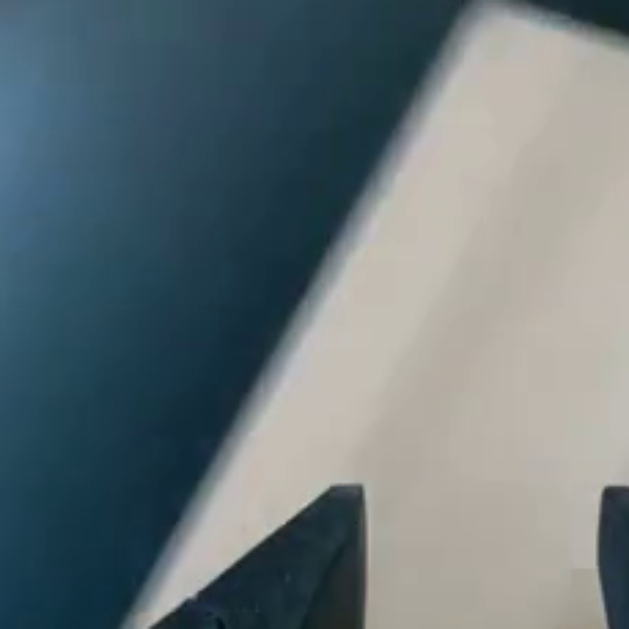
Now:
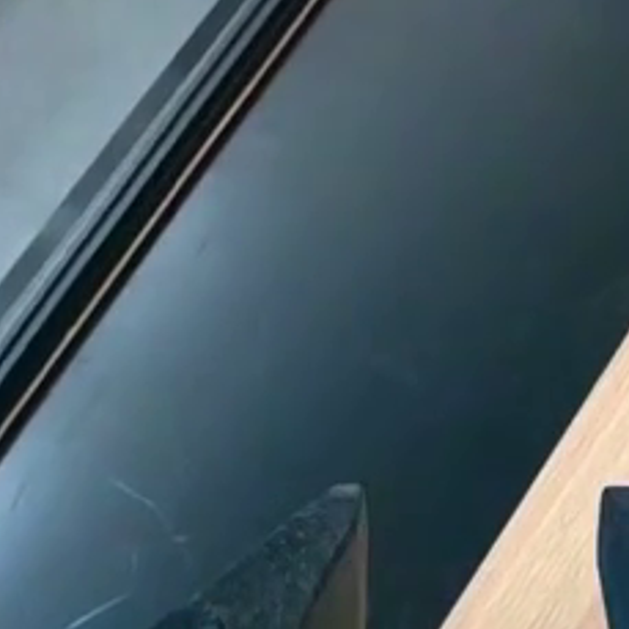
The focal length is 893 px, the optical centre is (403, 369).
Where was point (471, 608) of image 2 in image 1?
[218, 484]
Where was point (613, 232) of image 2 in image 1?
[366, 89]
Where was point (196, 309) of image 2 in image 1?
out of view
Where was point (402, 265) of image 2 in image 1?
[149, 135]
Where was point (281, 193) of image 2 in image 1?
[14, 63]
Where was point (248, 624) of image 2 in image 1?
on the gripper
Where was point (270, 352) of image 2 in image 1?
[12, 239]
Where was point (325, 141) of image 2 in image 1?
[60, 3]
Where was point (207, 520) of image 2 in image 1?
out of view
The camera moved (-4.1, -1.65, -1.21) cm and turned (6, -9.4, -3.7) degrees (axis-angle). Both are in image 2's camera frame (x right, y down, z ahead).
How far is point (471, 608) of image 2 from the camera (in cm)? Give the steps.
Same point in image 1: (218, 484)
Lens distortion: small
Without the rotation = (218, 484) rotated by (-6, 9.4, 3.7) degrees = (355, 570)
Disparity in x = 355 - 471 = -116 px
Pixels from centre = 355 - 403 = -48 px
Depth = (focal length · move right - pixels from centre · move ahead) / disparity = (893 · (-4.1) - (-48) · (-1.21)) / (-116) = (-3661.3 - 58.08) / (-116) = -3719.38 / (-116) = 32.1 cm
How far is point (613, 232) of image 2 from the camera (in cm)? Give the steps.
Same point in image 1: (366, 89)
Lens distortion: small
Without the rotation = (366, 89) rotated by (-6, 9.4, 3.7) degrees = (527, 190)
Disparity in x = 527 - 613 = -86 px
Pixels from centre = 527 - 403 = 124 px
Depth = (focal length · move right - pixels from centre · move ahead) / disparity = (893 · (-4.1) - 124 · (-1.21)) / (-86) = (-3661.3 - (-150.04)) / (-86) = -3511.26 / (-86) = 40.8 cm
